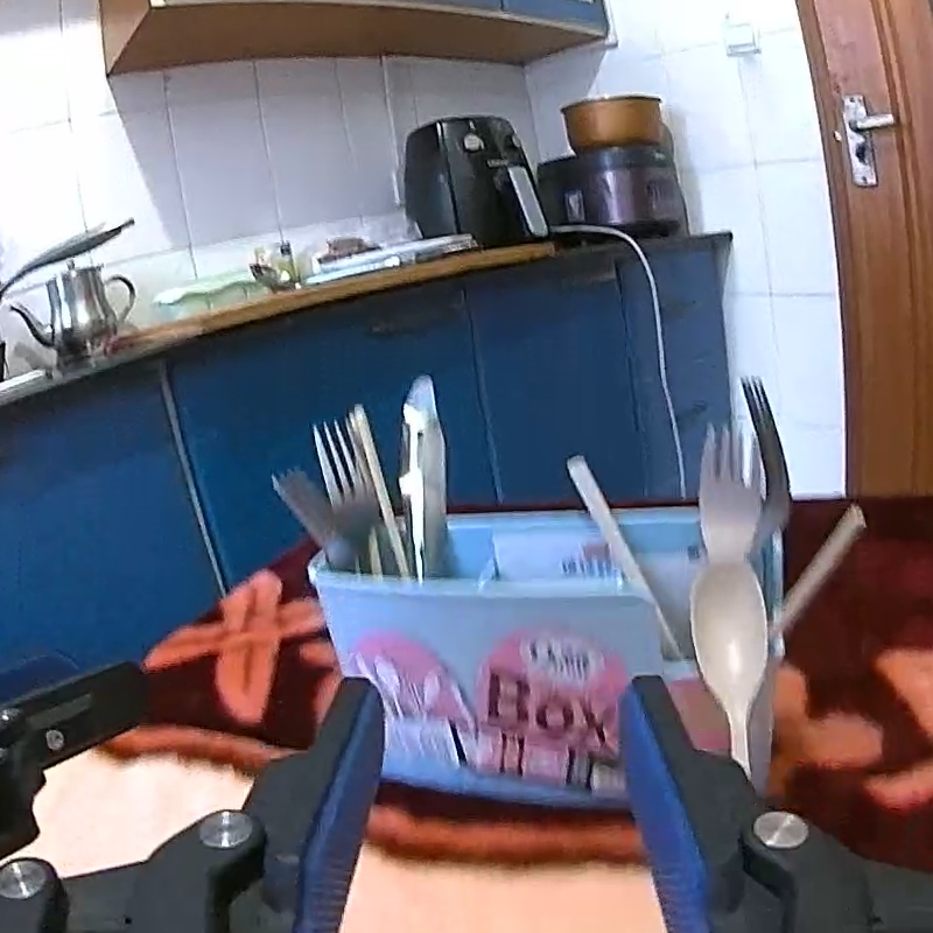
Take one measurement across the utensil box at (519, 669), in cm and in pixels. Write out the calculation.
True size: about 12.9 cm
Endpoints: (500, 513), (537, 803)
Apparent size = sqrt((537 - 500)^2 + (803 - 513)^2) = 292 px
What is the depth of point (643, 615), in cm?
24.5
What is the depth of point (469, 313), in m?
1.041
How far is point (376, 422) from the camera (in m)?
0.960
